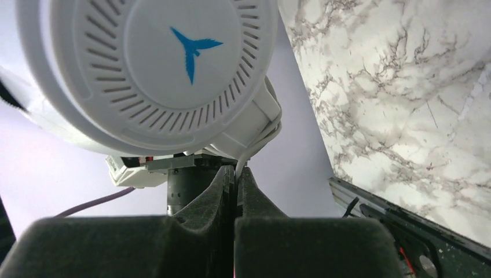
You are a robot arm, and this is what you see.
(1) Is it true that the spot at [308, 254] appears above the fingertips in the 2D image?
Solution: No.
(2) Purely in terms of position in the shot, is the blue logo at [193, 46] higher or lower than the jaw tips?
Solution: In the shot, the blue logo at [193, 46] appears higher than the jaw tips.
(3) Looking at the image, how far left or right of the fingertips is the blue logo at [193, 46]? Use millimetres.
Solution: 12 millimetres left, more or less.
